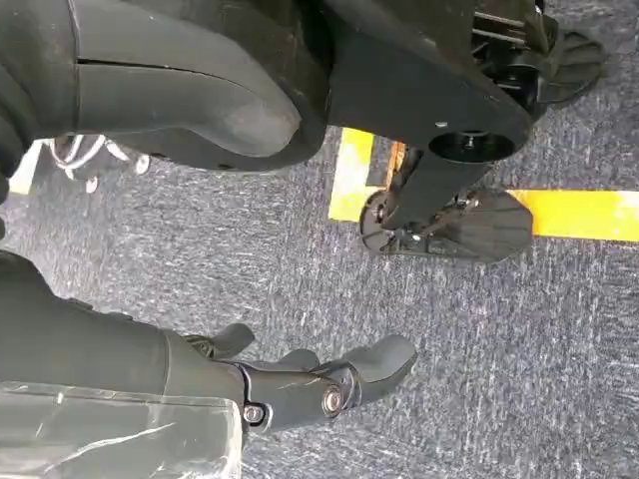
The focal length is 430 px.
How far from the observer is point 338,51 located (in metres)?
0.172

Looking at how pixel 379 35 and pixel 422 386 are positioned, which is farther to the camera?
pixel 422 386

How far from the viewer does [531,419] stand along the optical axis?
0.576 metres

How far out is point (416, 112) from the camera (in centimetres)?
22.5

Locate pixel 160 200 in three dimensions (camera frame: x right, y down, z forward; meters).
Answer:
(-0.387, -0.096, 1.031)

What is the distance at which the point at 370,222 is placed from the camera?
2.366 feet

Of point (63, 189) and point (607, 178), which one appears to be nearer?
point (607, 178)

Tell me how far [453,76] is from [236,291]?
28.95 inches

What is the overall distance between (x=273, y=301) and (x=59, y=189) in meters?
0.859

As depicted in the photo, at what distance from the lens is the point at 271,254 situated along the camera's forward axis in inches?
33.17

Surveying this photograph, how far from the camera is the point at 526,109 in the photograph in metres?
0.234

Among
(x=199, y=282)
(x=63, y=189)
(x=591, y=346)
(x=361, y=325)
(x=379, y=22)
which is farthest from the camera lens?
(x=63, y=189)

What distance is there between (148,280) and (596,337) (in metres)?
0.875

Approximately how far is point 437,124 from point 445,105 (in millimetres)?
23

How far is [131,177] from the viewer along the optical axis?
3.608ft

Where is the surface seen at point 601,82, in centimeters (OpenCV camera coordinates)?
(38.9, -21.8, 61.1)

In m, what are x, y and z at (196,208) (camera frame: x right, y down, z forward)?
(-0.281, -0.071, 0.970)

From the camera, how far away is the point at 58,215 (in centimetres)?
123.4

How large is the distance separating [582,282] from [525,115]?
1.438 ft

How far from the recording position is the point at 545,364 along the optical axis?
0.579 m

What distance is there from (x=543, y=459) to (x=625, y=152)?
414 mm

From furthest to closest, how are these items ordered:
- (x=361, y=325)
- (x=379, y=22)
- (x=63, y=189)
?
1. (x=63, y=189)
2. (x=361, y=325)
3. (x=379, y=22)

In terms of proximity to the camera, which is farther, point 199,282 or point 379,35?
point 199,282
